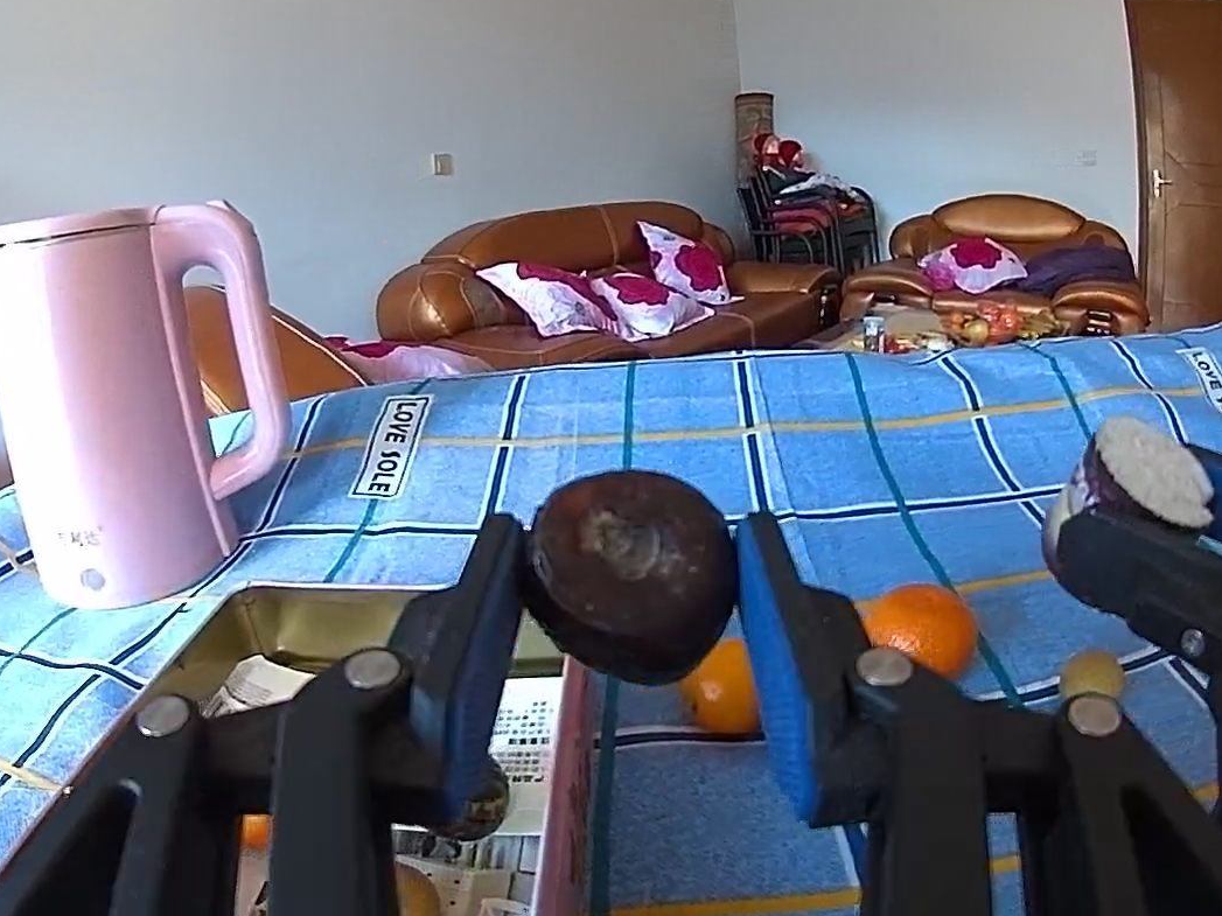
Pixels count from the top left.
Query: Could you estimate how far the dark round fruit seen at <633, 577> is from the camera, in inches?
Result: About 4.2 inches
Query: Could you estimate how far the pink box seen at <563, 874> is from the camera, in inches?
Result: About 5.5 inches
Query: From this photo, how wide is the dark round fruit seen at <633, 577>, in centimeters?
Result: About 3.5 centimeters
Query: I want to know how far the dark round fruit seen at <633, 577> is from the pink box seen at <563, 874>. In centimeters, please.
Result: About 10.0 centimeters
